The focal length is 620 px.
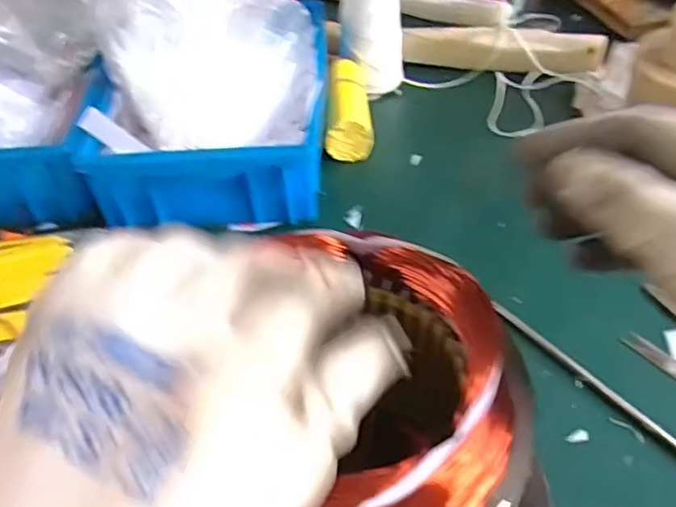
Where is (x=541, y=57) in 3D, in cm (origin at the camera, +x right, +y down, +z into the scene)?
(21.9, -21.1, 66.7)

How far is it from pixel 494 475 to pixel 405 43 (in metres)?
0.557

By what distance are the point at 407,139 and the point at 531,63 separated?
17.3cm

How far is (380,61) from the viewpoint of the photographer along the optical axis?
2.198ft

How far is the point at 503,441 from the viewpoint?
22.2cm

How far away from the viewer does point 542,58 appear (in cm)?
66.6

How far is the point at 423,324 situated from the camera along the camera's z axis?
0.937 feet

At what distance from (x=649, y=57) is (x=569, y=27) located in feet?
0.832

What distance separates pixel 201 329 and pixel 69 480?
4.6 cm

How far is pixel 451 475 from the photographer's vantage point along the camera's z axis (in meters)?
0.208

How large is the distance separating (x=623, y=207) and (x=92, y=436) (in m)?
0.178

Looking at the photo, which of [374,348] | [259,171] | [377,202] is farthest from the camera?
[377,202]

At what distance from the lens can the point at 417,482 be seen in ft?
0.659

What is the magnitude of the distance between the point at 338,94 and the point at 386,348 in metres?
0.466

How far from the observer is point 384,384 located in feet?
0.599

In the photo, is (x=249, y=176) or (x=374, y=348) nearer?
(x=374, y=348)

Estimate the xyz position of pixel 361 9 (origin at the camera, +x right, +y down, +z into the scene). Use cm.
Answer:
(2.4, -25.2, 63.7)

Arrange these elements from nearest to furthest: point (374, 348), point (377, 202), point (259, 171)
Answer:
point (374, 348)
point (259, 171)
point (377, 202)

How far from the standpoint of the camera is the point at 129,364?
14.9 centimetres

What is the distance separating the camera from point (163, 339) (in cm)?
15.2

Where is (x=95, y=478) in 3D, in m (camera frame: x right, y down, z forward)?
(-0.056, 0.052, 0.143)

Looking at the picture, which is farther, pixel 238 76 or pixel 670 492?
pixel 238 76
